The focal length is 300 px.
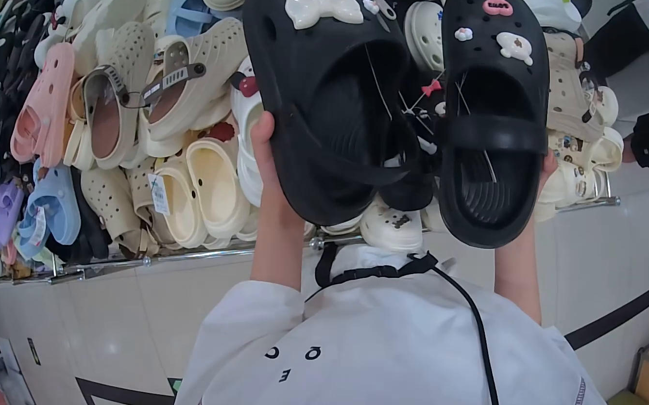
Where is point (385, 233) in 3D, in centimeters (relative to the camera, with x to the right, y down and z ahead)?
(9.8, 5.0, 46.8)

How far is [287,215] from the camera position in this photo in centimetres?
30.8

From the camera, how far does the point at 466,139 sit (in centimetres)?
18.7

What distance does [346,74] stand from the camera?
0.254 m

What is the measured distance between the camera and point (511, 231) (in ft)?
0.740

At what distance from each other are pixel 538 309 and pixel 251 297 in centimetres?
36.3

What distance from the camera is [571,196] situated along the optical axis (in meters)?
0.463

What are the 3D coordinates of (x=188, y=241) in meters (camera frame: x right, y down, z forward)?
(-0.272, 0.072, 0.546)

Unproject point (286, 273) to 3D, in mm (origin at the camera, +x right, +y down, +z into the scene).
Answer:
(-43, 80, 330)

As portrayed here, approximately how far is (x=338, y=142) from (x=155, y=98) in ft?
1.117

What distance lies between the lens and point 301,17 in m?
0.182

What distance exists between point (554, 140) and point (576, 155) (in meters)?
0.064

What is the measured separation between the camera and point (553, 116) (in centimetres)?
41.7

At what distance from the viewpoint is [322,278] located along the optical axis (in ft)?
1.372

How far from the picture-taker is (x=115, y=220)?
52.9cm
